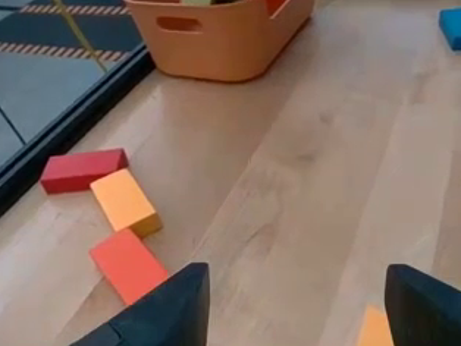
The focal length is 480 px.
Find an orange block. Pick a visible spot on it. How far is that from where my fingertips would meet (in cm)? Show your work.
Where the fingertips would meet: pixel (297, 292), depth: about 11.0 cm
Orange block: pixel (124, 203), depth: about 32.1 cm
Ahead = object depth - fingertip depth = 32.1 - 11.0 = 21.1 cm
Right of the fingertips: about -9.7 cm
Down from the fingertips: about -2.3 cm
Straight-line distance = sqrt(ahead^2 + right^2 + down^2) = sqrt(21.1^2 + (-9.7)^2 + (-2.3)^2) = 23.3 cm
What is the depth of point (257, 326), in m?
0.256
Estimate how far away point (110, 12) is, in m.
2.851
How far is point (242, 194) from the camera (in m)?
0.333
